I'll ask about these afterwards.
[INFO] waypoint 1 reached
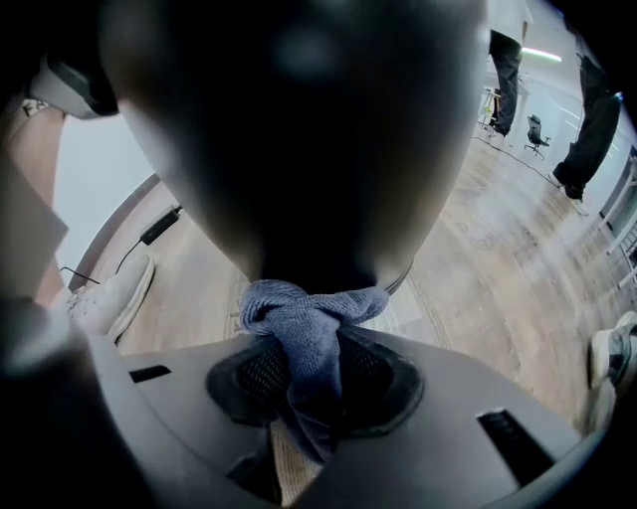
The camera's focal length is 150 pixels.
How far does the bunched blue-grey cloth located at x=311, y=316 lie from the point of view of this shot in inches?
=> approx. 3.0 in
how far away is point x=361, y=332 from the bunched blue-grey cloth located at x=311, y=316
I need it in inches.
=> approx. 1.4 in
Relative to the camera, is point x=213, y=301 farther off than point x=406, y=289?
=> yes
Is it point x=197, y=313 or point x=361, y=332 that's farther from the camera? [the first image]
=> point x=197, y=313
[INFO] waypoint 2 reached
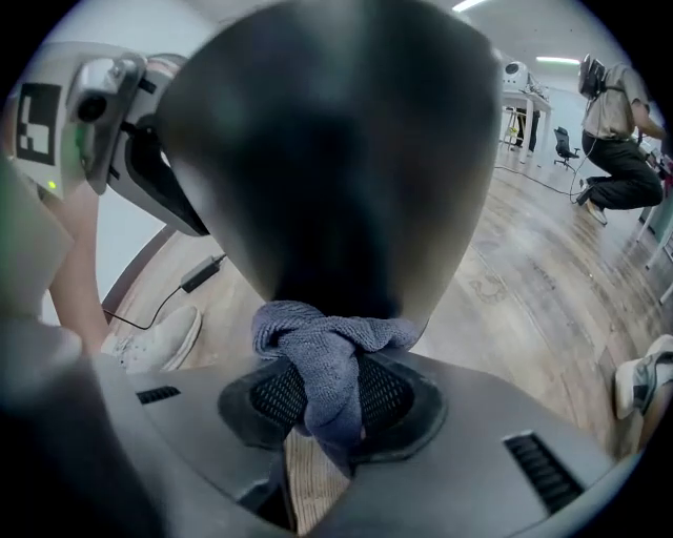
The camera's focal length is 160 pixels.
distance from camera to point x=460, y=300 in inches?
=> approx. 8.1 in
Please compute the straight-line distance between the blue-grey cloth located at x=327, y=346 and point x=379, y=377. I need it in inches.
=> approx. 1.2 in
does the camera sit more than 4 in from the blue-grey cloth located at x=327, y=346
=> no
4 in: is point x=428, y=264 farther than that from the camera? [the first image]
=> yes
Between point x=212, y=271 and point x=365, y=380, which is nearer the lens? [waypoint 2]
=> point x=365, y=380
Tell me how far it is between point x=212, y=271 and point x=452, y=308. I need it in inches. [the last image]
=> approx. 21.0 in
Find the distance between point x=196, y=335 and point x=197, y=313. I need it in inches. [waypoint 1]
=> approx. 1.1 in
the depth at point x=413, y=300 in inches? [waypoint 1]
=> approx. 5.0 in
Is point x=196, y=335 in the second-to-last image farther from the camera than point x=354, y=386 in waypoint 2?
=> yes
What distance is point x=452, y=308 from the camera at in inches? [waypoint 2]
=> approx. 7.9 in
